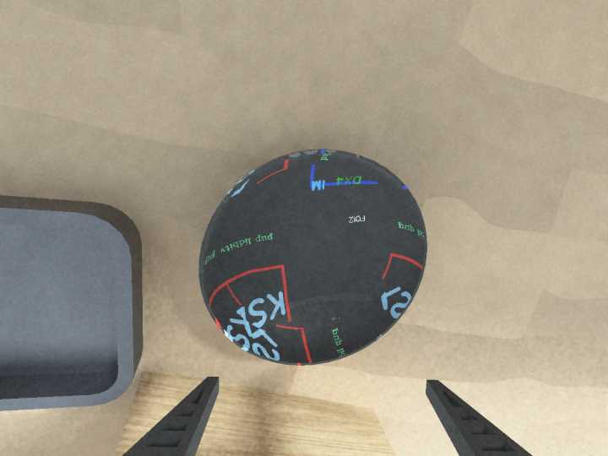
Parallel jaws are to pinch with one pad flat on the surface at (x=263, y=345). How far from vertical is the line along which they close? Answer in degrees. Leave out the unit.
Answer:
80
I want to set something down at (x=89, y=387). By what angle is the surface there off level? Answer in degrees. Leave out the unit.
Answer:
90
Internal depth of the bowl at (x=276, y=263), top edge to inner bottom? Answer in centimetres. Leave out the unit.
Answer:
3
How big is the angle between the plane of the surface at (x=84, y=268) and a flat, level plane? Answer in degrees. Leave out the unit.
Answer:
0
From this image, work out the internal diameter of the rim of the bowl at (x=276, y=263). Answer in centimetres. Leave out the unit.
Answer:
11
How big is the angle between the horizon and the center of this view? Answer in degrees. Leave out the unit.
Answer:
68
